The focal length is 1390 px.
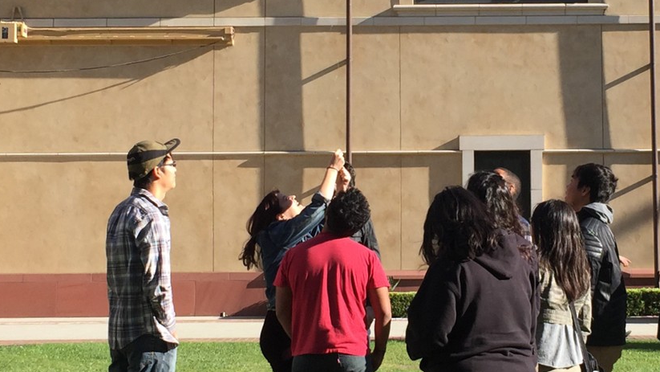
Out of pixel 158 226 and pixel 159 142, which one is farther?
pixel 159 142

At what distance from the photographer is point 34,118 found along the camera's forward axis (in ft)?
75.8

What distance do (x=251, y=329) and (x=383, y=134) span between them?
428 cm

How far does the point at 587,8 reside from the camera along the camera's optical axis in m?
22.4

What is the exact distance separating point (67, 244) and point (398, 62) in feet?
20.0

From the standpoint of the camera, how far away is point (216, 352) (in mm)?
15834

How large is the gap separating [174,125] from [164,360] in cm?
1658

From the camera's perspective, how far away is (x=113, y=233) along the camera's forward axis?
260 inches

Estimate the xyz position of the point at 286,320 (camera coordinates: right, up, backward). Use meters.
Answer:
(-0.21, -0.66, -6.96)

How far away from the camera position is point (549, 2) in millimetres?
22571

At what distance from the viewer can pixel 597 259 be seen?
22.6 feet

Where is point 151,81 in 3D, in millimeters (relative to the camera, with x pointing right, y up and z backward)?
(-2896, 1709, -22969)

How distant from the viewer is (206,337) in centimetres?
1866

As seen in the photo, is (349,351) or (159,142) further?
(159,142)

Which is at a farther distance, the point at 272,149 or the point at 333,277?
the point at 272,149

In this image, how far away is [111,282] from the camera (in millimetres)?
6574

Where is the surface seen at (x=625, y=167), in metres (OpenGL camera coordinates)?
(4.80, 0.29, -22.35)

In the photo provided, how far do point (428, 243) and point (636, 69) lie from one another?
1752 cm

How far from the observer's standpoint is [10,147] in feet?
75.7

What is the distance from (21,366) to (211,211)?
8638 mm

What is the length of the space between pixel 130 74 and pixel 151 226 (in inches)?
661
